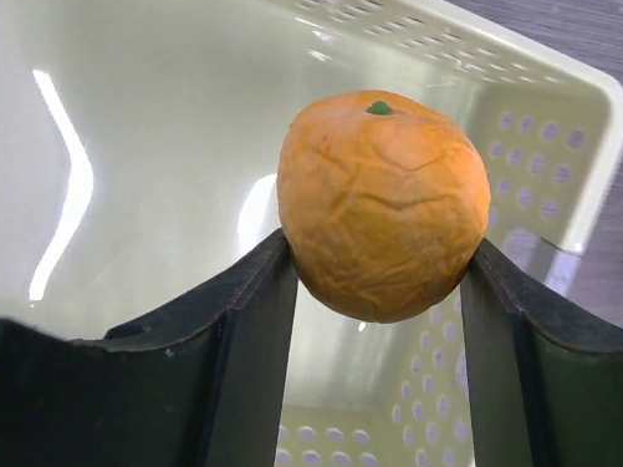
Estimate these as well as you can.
Prompt: Rotate the picture 90 degrees anticlockwise: which edge, bottom or top, is the basket at (164, 28) now closer to?
Response: bottom

Prompt: The basket at (164, 28) would end up on which side, right or left, if the picture were turned through 180°?
Response: right

